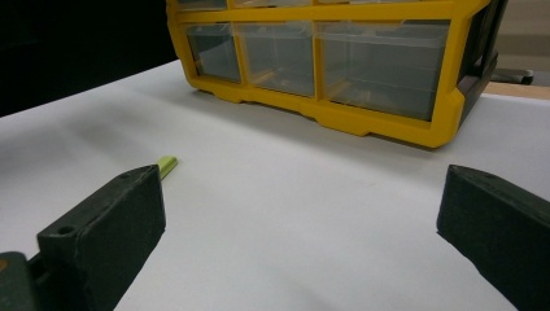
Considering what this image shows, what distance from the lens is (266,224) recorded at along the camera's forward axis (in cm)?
20.2

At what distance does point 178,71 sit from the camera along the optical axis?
1.967ft

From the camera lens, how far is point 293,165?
0.845 ft

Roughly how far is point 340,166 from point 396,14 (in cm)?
12.6

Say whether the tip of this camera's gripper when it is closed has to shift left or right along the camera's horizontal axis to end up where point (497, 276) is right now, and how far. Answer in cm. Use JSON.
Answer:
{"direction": "right", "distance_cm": 5.0}

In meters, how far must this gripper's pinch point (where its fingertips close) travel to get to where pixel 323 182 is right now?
0.125

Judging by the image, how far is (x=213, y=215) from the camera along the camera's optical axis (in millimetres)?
218

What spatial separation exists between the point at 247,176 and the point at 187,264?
9.4 centimetres

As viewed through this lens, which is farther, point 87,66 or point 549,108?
point 87,66

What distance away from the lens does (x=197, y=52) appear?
434mm

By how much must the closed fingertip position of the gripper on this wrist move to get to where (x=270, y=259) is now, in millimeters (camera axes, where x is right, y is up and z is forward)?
(-11, -59, 65)

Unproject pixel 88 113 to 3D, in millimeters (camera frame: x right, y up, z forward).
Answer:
(-305, 69, 460)

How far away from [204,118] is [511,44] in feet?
3.508

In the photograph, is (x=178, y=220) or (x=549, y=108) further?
(x=549, y=108)

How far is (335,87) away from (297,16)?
79mm

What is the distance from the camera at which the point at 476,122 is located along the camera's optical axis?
274 millimetres

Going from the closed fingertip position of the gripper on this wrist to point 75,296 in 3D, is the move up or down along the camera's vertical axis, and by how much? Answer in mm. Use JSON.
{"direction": "down", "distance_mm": 23}

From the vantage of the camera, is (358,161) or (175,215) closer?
(175,215)

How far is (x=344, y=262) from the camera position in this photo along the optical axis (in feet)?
0.550

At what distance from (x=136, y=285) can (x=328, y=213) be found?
5.29 inches

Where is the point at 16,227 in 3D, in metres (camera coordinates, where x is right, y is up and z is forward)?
(-0.222, -0.062, 0.241)

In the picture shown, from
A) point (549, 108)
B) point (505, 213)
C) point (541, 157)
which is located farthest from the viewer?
point (549, 108)

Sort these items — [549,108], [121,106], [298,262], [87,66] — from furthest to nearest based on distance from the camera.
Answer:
[87,66] > [121,106] > [549,108] > [298,262]

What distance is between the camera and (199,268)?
7.06 inches

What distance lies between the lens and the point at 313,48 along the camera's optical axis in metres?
0.280

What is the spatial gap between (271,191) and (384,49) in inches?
6.07

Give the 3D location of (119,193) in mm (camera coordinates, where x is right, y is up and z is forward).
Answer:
(-40, -10, 72)
